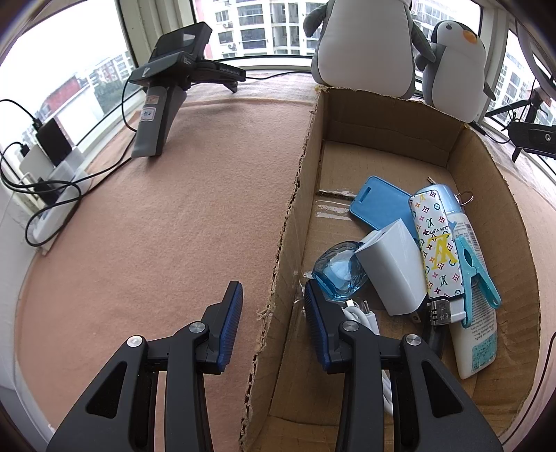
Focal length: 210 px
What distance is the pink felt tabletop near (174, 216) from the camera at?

~6.0 in

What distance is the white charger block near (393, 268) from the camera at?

~3.4 in

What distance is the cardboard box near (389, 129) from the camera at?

~6.1 in

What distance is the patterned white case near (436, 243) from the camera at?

~3.4 in

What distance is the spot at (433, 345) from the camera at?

~3.0 in

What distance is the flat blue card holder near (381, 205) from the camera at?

~4.9 in

